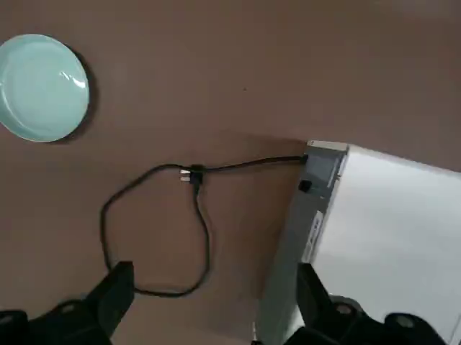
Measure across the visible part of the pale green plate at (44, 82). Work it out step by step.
Real size ≈ 18.4 cm
Edges: (44, 36), (44, 141)
Apparent size = 141 − 36 = 105 px
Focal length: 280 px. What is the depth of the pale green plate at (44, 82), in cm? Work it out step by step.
Distance = focal length × real size / apparent size = 280 × 18.4 / 105 = 49.1 cm
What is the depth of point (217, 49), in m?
0.49
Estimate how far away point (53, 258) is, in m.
0.56
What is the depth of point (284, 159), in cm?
50.3
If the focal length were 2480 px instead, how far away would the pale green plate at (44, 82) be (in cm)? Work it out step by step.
Distance = focal length × real size / apparent size = 2480 × 18.4 / 105 = 434.6 cm
